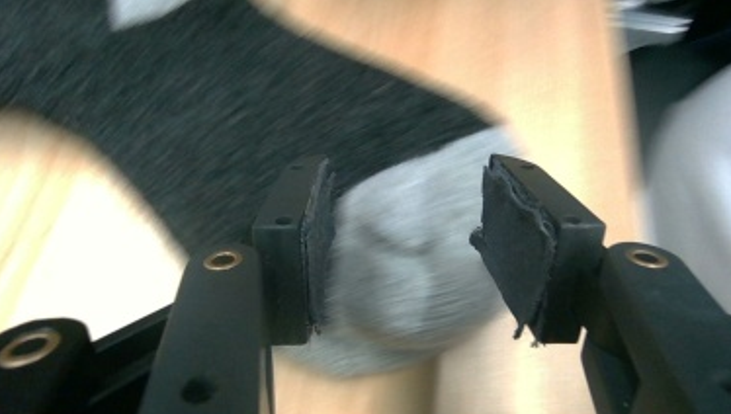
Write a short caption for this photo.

Gripper above a dark and grey sock

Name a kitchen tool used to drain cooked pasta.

A colander

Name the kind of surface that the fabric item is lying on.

A light wood-look surface

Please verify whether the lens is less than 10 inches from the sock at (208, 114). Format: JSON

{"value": true}

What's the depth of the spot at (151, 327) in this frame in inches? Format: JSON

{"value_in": 2.7}

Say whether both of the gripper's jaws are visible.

Yes, both are visible

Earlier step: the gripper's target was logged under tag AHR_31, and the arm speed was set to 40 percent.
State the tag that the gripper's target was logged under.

The gripper's target was logged under tag AHR_31.

